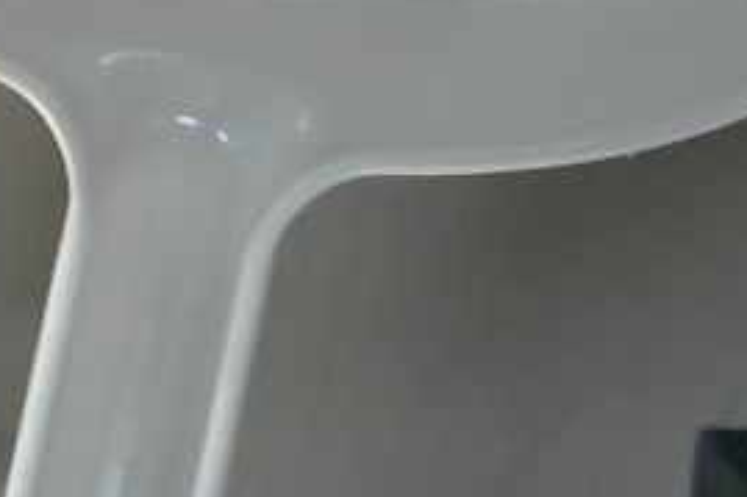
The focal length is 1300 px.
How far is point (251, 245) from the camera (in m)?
0.215
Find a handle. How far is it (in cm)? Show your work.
Location: (187, 165)
Edges: (22, 435), (224, 471)
Size in the image = sqrt((224 - 22)^2 + (471 - 435)^2) = 205 px
Actual size ≈ 3.5 cm
Distance from the camera = focal length * actual size / size in the image = 1300 * 3.5 / 205 = 22.2 cm
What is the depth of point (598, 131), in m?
0.226
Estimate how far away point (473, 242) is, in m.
0.252
